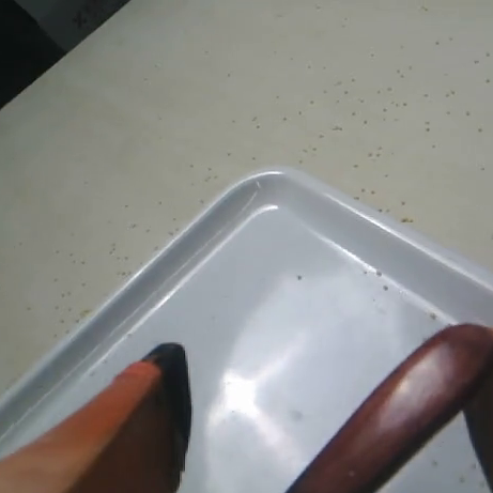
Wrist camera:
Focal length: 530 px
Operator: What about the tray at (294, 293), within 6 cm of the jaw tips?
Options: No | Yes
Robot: No
